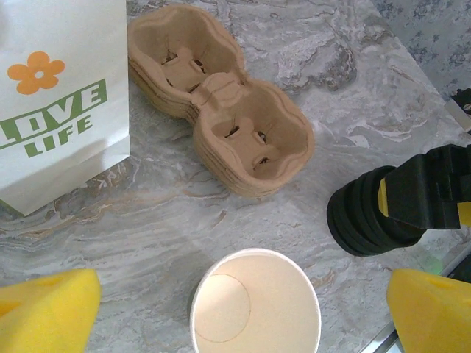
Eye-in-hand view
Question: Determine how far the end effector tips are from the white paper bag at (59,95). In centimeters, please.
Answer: ~14.8 cm

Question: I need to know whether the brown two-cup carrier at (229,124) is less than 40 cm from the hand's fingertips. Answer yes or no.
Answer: yes

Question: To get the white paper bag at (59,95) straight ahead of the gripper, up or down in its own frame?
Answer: up

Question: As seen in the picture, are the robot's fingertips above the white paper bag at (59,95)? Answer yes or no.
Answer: no

